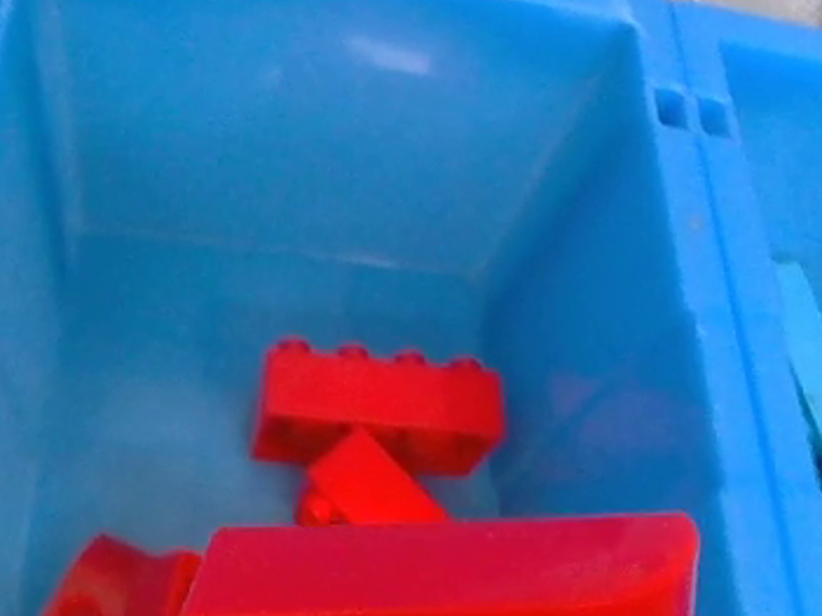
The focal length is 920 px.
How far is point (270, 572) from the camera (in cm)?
7.7
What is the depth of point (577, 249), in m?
0.232
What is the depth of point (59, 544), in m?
0.232
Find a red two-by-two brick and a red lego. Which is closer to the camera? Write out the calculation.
Red two-by-two brick: pixel (115, 603), depth: about 21.2 cm
Red lego: pixel (434, 415), depth: about 24.1 cm
Compare the depths: 21.2 < 24.1
Closer: red two-by-two brick
